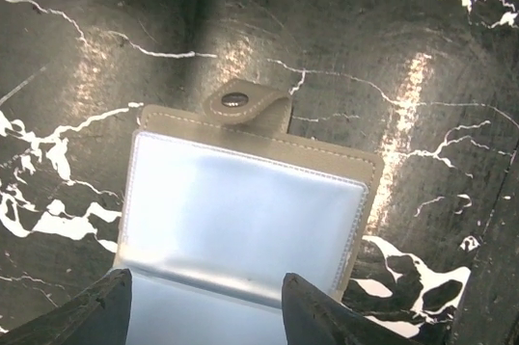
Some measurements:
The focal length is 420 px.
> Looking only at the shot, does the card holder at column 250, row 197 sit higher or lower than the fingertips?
higher
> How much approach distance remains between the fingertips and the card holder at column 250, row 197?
3.8 cm
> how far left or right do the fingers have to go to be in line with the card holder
1.9 cm right
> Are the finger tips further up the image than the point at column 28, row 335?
yes
